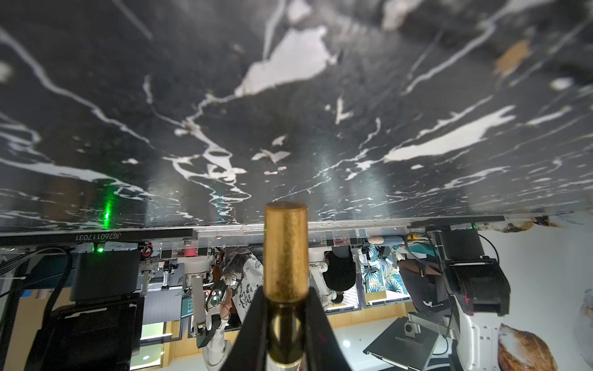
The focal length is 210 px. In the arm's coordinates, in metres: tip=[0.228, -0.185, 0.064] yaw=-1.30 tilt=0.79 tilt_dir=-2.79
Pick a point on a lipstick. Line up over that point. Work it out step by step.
Lipstick: at (286, 250)
Spot straight below the gripper: (281, 180)
Gap right in the picture: about 0.000 m
Gap up in the picture: about 0.028 m, ignoring height (the point only appears below the landing spot because of the viewpoint)
Picture right, in the arm's axes = (cos(yaw), sin(yaw)) = (cos(-1.30), sin(-1.30)) = (0.267, -0.964)
Picture up, in the arm's axes = (-sin(yaw), cos(yaw)) = (0.964, 0.267)
Move = gap right * picture right + gap up * picture up = 0.000 * (0.267, -0.964) + 0.028 * (0.964, 0.267) = (0.027, 0.007) m
Target = tip + move = (0.228, -0.185) + (0.027, 0.007) = (0.255, -0.178) m
Distance to move = sqrt(0.027^2 + 0.007^2) = 0.028 m
Lined up before the move (within 0.02 m)? 0.028 >= 0.02, so no
